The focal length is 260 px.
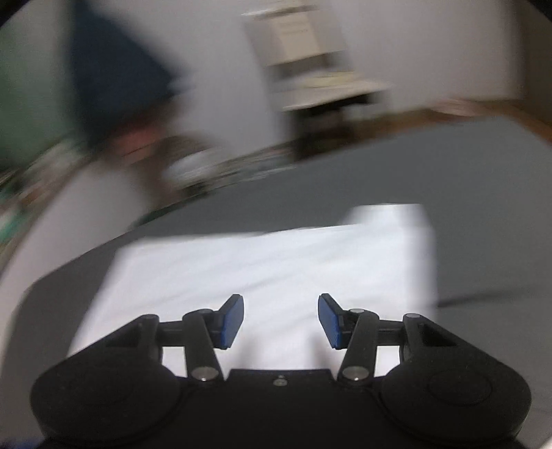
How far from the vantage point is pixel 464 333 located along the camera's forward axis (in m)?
0.178

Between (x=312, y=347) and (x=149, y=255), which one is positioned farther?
(x=149, y=255)

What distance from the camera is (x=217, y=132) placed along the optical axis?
1405 mm

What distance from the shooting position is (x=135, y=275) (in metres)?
0.376

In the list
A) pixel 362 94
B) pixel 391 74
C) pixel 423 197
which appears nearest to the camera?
pixel 423 197

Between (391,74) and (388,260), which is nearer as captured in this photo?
(388,260)

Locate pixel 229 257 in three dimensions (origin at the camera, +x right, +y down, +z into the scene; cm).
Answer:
(-6.8, 2.0, 32.9)

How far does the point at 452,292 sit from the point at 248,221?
278mm

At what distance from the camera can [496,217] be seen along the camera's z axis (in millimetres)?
234

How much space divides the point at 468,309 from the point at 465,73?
1.896 m

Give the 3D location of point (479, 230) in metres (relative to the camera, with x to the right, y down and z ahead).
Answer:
(0.231, -0.013, 0.235)

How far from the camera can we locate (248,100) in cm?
129.7

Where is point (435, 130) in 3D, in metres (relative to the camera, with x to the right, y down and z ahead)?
(0.288, -0.207, 0.387)

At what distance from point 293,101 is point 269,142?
54.5cm

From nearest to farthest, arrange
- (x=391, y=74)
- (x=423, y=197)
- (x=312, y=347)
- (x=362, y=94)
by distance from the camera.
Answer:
(x=312, y=347) < (x=423, y=197) < (x=362, y=94) < (x=391, y=74)

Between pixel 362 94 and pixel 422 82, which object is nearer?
pixel 362 94

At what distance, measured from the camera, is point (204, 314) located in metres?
0.095

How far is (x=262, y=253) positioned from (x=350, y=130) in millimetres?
1290

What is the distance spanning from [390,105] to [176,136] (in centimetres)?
133.9

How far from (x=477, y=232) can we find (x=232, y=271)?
300 millimetres

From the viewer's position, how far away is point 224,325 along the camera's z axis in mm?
93

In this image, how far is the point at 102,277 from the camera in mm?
412

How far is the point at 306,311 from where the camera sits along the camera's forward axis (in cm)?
24.4
